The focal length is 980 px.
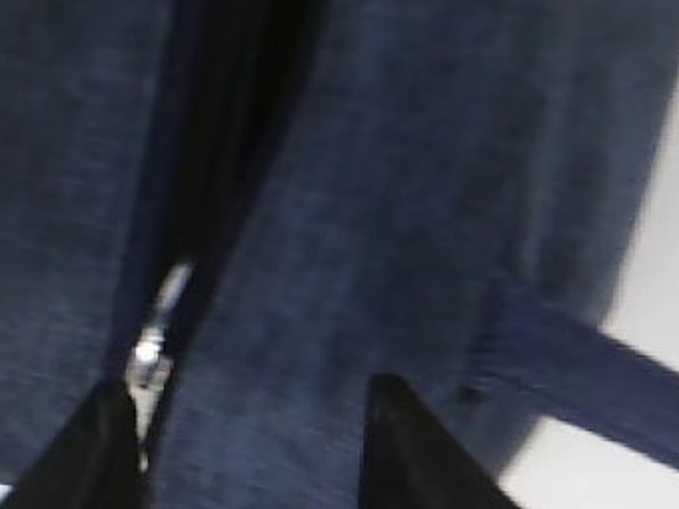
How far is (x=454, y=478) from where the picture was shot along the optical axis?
95 millimetres

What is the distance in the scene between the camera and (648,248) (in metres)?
0.34

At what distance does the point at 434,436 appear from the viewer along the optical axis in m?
0.10

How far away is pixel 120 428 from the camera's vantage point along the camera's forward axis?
103 millimetres

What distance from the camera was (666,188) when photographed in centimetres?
33.5

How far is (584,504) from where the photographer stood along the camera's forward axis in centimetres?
34.0

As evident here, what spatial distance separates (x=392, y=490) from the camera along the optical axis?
95mm
